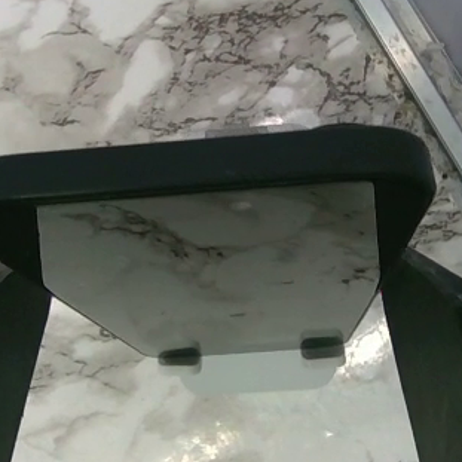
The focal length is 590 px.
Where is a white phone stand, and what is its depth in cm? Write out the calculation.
Location: (250, 375)
Opposite edges: (180, 377), (338, 367)
Size in pixels = sqrt((338 - 180)^2 + (377 - 367)^2) = 158 px
Real size ≈ 6.8 cm
Distance from the camera = focal length * real size / size in pixels = 590 * 6.8 / 158 = 25.4 cm
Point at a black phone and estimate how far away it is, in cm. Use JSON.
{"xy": [207, 223], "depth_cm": 8.6}
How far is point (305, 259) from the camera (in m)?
0.104
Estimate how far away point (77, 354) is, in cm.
25.5
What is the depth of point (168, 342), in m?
0.175
